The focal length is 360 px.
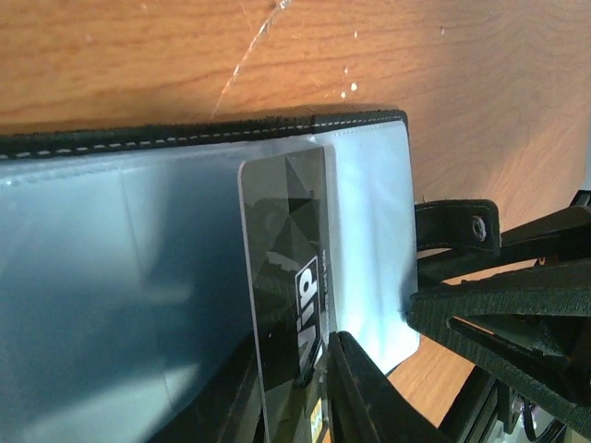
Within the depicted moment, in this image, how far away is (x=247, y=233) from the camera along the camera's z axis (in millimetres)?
77

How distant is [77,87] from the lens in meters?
0.07

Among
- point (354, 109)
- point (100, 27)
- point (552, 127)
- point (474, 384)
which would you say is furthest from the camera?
point (552, 127)

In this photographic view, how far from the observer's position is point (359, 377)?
67 millimetres

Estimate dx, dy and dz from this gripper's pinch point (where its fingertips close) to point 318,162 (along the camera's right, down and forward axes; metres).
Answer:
(0.006, -0.051, 0.005)

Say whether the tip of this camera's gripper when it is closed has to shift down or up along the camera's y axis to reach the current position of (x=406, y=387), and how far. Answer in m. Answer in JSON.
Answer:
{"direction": "down", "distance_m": 0.049}

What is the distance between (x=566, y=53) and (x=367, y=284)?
0.36 m

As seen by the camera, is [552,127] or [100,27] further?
[552,127]

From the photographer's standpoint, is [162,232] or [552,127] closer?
[162,232]

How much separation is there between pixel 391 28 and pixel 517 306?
0.11 m

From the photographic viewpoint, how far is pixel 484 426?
294 millimetres

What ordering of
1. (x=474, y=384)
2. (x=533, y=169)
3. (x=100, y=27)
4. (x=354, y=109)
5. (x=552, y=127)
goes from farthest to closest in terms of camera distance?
(x=552, y=127)
(x=533, y=169)
(x=474, y=384)
(x=354, y=109)
(x=100, y=27)

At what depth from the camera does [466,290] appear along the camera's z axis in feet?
0.42

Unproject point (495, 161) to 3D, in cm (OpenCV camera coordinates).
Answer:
(13.3, -4.0, 23.5)

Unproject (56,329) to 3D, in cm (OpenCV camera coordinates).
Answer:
(-4.3, 2.0, 6.6)

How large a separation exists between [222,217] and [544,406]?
0.436 ft

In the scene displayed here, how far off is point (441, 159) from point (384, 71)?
64 mm

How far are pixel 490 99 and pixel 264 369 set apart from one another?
214mm

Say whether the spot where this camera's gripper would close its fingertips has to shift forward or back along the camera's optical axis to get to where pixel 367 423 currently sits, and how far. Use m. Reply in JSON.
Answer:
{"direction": "back", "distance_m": 0.040}

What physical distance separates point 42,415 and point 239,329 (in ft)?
0.14

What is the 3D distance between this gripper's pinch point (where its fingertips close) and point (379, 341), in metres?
0.05

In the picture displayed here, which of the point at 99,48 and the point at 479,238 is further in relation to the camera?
the point at 479,238

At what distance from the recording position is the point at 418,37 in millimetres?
150

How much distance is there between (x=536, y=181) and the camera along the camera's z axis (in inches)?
12.60

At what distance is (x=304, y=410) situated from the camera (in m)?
0.09

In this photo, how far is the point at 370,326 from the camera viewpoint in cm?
13.0

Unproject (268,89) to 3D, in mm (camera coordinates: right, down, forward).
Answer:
(-7, -36, 99)
